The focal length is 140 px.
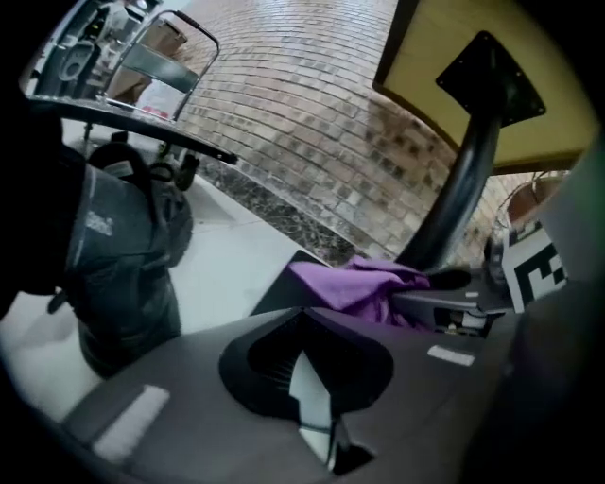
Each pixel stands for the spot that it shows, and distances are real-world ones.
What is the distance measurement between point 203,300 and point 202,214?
287mm

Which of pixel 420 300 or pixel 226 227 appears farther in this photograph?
pixel 226 227

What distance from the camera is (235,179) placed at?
58.4 cm

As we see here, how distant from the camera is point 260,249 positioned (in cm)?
37.2

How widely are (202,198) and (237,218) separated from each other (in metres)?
0.15

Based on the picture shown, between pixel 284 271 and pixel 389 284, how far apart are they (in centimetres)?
19.9

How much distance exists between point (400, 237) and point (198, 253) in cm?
64.4

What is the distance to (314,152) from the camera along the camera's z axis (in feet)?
1.67

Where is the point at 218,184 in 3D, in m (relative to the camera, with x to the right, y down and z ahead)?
(-0.398, -0.264, 0.605)

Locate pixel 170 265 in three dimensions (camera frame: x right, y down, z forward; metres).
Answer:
(-0.199, 0.039, 0.170)

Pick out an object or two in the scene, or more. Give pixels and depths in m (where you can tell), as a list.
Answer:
- dark bag [122,265]
- dark table leg [464,190]
- curved brick wall [313,123]: 0.483 m

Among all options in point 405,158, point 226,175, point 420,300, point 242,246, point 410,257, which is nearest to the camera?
point 420,300

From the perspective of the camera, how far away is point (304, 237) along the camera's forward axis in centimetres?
56.4

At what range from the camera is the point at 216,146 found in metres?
0.59

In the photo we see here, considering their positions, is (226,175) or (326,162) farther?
(226,175)

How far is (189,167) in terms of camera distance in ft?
1.13

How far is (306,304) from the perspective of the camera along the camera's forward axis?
0.744 ft

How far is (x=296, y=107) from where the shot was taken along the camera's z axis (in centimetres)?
47.9
